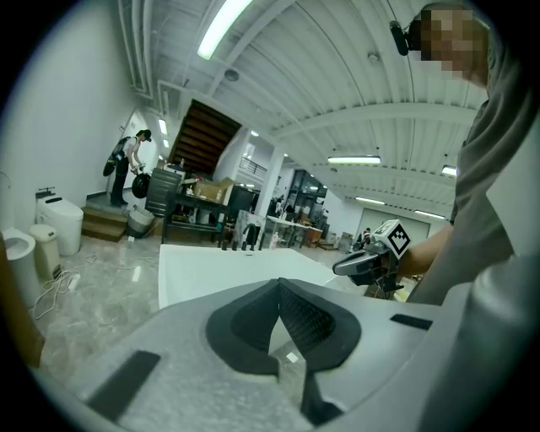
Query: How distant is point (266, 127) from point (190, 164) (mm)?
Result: 2547 mm
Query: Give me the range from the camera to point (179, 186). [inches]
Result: 78.5 in
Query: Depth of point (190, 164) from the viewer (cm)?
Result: 334.6 cm
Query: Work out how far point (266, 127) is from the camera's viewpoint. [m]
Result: 2.630 m
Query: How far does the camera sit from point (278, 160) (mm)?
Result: 3106 mm
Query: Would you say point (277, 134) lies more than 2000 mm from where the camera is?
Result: Yes
